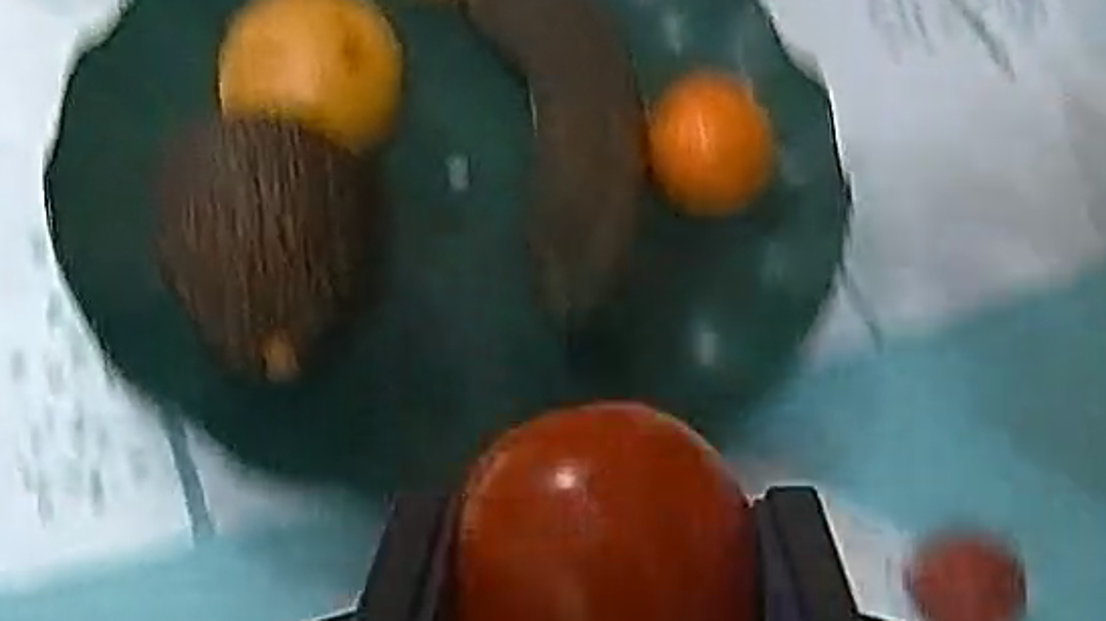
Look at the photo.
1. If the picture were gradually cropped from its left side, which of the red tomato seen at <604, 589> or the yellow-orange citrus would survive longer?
the red tomato
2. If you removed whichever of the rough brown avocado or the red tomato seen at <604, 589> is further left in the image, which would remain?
the red tomato
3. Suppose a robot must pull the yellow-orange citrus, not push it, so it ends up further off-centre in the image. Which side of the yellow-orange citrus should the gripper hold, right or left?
left
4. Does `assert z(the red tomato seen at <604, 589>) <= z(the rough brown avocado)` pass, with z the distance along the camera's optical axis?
yes
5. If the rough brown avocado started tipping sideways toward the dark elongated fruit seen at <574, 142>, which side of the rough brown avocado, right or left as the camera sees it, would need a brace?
right
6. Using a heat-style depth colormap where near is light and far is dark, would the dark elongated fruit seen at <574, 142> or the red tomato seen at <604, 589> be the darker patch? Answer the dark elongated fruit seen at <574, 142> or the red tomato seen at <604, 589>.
the dark elongated fruit
